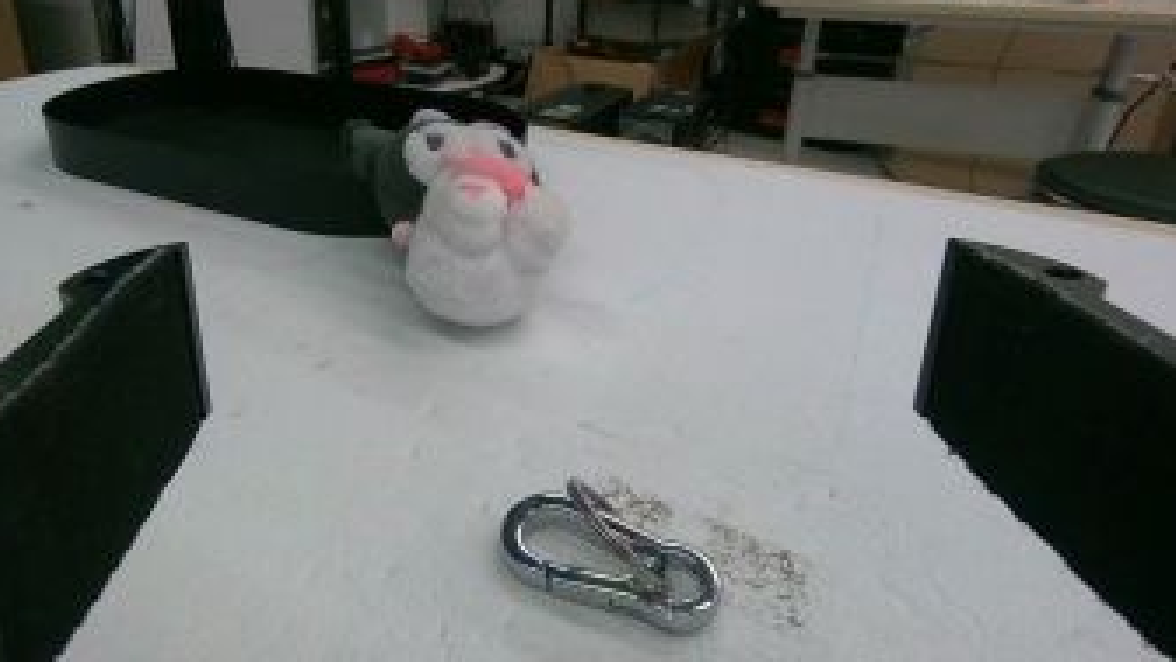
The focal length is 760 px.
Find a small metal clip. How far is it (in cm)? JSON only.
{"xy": [652, 593], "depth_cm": 15.5}
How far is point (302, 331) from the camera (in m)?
0.261
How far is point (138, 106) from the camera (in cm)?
51.2
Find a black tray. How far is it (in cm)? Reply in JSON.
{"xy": [264, 134], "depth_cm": 48.3}
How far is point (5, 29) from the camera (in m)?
1.936
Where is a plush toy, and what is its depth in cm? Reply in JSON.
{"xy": [470, 215], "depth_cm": 23.4}
